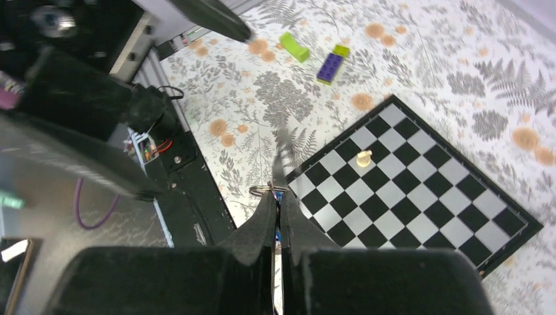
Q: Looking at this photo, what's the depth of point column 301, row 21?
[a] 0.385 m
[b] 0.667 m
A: [b] 0.667 m
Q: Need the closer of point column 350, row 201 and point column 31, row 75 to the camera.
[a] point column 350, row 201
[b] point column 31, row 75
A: [b] point column 31, row 75
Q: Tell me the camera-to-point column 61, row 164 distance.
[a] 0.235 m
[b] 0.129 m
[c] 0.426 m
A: [b] 0.129 m
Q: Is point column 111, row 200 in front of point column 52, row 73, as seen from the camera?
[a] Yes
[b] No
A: [b] No
